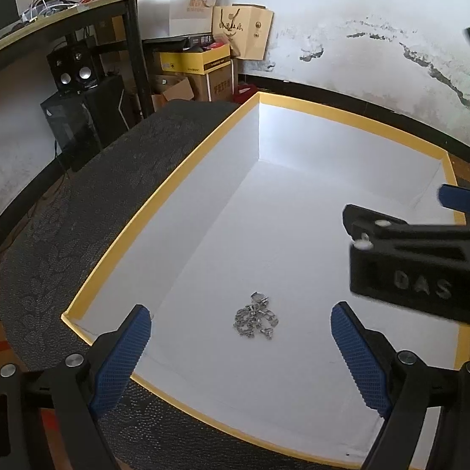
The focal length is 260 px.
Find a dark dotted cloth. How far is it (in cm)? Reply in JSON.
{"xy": [47, 264], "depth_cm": 27.0}
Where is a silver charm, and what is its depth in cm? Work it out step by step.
Pixel: (250, 318)
Edge pixels: (239, 309), (276, 325)
Size in pixels = √((276 - 239)² + (325 - 309)²) = 40 px
Actual size ≈ 3.8 cm
Distance = focal length · actual size / size in pixels = 260 · 3.8 / 40 = 24.7 cm
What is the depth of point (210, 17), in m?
1.08
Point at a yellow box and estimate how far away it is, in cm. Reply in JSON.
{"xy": [177, 62], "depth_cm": 103.9}
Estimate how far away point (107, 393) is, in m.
0.06
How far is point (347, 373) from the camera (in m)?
0.20
